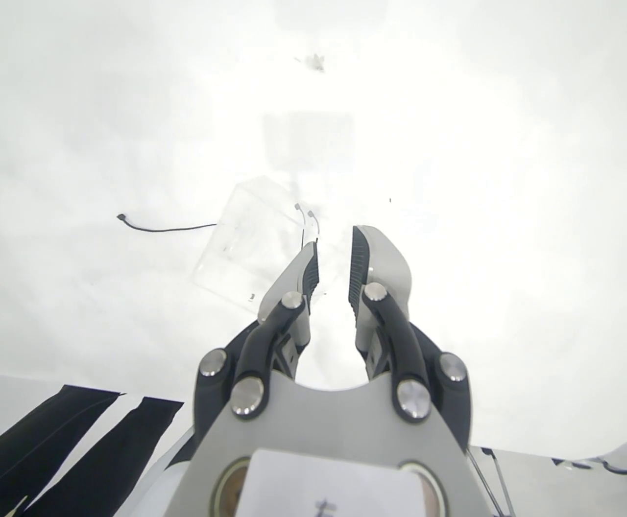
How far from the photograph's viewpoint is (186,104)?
0.515 feet

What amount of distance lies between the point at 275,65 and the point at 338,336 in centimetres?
25.0

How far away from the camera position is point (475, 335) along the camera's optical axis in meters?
0.234

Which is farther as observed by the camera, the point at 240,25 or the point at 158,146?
the point at 158,146

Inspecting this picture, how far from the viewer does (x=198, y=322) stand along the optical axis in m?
0.246

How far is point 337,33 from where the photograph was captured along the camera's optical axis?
137 mm

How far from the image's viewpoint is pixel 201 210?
190 mm

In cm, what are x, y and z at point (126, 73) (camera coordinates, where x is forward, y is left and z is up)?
(15.1, 14.2, 11.6)

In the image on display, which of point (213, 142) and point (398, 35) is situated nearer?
point (398, 35)

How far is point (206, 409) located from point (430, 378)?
0.065 m

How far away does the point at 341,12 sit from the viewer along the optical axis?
0.133 meters

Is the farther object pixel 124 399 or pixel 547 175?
pixel 124 399

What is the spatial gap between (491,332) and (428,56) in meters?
0.257

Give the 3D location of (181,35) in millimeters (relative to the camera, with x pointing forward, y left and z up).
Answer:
(141, 97, 133)

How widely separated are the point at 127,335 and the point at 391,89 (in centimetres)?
37.0

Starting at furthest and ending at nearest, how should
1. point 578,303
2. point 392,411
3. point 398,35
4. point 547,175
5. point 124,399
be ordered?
point 124,399 → point 578,303 → point 547,175 → point 398,35 → point 392,411

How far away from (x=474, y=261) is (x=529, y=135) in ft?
0.337

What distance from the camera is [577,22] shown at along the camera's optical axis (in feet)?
0.419

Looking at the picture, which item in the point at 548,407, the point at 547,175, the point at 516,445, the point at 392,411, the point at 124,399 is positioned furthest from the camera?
the point at 124,399

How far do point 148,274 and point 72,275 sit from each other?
81 millimetres

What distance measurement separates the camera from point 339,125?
15.8 centimetres

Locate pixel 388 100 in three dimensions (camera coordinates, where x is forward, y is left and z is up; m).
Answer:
(0.150, -0.039, 0.098)

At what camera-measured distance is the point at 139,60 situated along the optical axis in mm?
148
